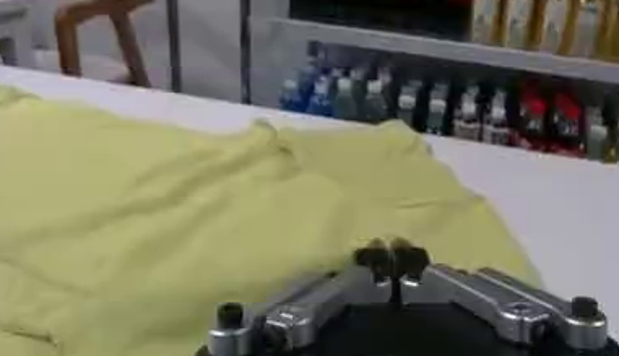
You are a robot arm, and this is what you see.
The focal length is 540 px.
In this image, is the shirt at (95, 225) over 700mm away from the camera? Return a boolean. false
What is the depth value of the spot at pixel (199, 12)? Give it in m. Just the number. 1.998
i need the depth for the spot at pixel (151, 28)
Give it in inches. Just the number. 82.4
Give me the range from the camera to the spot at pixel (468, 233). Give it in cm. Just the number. 34.7
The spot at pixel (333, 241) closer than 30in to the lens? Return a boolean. true
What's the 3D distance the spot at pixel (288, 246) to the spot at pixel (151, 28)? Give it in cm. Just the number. 194.7
